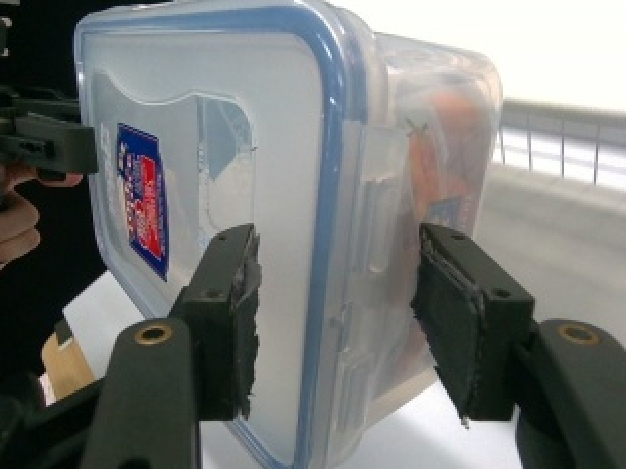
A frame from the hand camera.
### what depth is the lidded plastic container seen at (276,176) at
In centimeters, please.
The lidded plastic container seen at (276,176) sits about 9.6cm away.

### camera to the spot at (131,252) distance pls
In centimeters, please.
Roughly 22.4cm.

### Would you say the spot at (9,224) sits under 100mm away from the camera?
no

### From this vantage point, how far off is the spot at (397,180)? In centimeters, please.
Estimated at 8.9cm.

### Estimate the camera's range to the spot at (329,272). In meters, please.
Looks like 0.087m.

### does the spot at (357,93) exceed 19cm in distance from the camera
no

